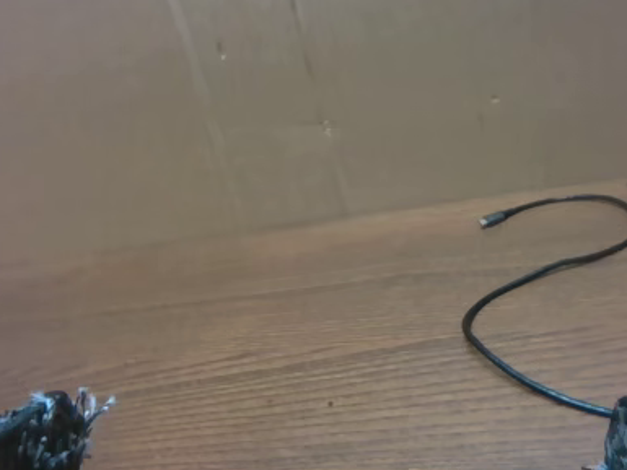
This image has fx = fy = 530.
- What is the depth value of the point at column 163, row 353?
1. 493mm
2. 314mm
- 1
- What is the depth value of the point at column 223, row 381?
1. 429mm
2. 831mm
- 1
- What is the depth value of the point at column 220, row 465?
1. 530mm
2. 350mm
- 2
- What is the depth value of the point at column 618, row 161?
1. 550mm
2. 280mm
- 1
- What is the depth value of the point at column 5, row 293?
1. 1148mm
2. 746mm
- 2
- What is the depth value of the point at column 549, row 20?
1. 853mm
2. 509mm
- 2
